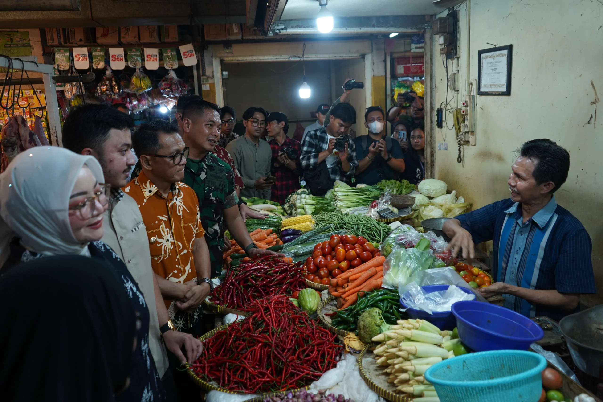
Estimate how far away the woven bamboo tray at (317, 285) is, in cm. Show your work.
Opposite edges: (302, 278), (328, 285)
Real size ≈ 20.6 cm
Size in the image = √((328 − 302)² + (285 − 278)²) = 27 px
Focal length ≈ 420 px
Depth = focal length × real size ÷ size in the image = 420 × 20.6 ÷ 27 = 320.4 cm
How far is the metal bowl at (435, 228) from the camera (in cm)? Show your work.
Opposite edges: (420, 222), (450, 239)
Real size ≈ 38.3 cm
Size in the image = √((450 − 420)² + (239 − 222)²) = 34 px
Depth = focal length × real size ÷ size in the image = 420 × 38.3 ÷ 34 = 473.1 cm
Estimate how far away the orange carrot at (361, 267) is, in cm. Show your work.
Opposite edges: (336, 276), (385, 259)
Real size ≈ 40.5 cm
Size in the image = √((385 − 336)² + (276 − 259)²) = 52 px
Depth = focal length × real size ÷ size in the image = 420 × 40.5 ÷ 52 = 327.1 cm
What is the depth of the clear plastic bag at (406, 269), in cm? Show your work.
Opposite edges: (382, 264), (432, 264)
Real size ≈ 34.7 cm
Size in the image = 432 − 382 = 50 px
Depth = focal length × real size ÷ size in the image = 420 × 34.7 ÷ 50 = 291.5 cm
